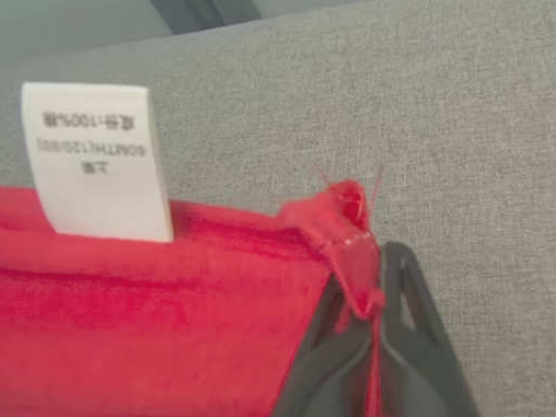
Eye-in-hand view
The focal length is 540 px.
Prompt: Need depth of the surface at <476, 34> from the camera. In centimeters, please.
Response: 21 centimeters.

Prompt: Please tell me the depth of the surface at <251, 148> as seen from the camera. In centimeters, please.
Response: 22 centimeters.

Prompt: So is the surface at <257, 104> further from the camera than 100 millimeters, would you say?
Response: Yes.

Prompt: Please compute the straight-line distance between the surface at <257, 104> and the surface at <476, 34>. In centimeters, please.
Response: 10 centimeters.

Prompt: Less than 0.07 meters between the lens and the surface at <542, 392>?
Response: No.

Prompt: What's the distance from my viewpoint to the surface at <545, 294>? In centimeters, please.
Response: 15 centimeters.

